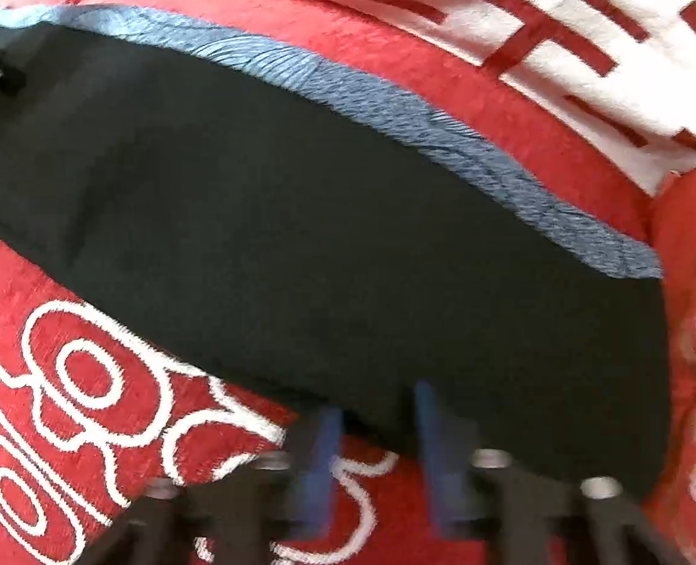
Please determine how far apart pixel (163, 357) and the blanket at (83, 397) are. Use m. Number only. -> 0.04
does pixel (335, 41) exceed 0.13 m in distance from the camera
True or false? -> true
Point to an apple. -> not in this picture
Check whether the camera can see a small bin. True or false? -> false
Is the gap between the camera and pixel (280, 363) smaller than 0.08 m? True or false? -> false
